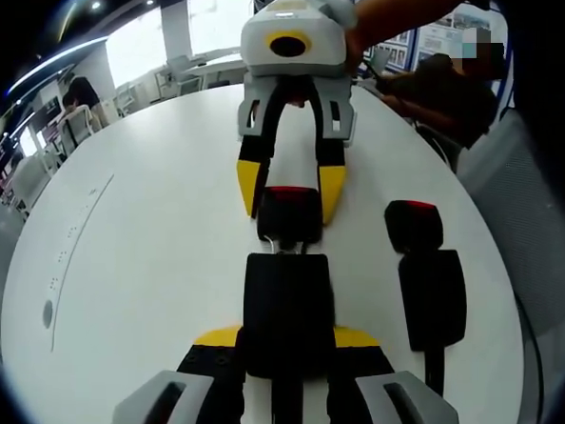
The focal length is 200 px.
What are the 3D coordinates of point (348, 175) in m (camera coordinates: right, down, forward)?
(0.075, -0.042, 0.218)

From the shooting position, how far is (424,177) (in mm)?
222

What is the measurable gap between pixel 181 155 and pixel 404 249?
301 millimetres

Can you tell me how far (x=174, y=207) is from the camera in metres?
0.195

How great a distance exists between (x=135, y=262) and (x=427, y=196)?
1.078ft

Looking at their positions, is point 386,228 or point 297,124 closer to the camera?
point 386,228

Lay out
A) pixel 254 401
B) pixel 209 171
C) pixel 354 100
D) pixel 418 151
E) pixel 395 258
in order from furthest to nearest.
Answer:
pixel 354 100 → pixel 418 151 → pixel 209 171 → pixel 395 258 → pixel 254 401

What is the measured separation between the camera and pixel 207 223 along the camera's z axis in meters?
0.180

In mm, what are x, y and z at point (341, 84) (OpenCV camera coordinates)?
(49, -109, 140)

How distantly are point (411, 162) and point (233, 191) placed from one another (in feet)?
0.805

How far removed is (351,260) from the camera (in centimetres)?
15.1

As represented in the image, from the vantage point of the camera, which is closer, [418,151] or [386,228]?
[386,228]

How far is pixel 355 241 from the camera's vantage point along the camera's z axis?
16.2 centimetres

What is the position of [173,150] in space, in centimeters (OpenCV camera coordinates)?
(-17.3, -10.3, 27.9)

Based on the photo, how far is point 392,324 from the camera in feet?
0.375

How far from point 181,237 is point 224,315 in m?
0.086

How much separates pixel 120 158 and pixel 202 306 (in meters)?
0.363

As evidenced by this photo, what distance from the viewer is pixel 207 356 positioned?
0.064 metres

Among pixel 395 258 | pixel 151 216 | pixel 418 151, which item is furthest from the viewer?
pixel 418 151

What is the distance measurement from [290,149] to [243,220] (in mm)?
126

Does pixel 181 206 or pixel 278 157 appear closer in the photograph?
pixel 181 206

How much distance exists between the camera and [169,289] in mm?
137

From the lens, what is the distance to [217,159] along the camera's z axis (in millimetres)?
247
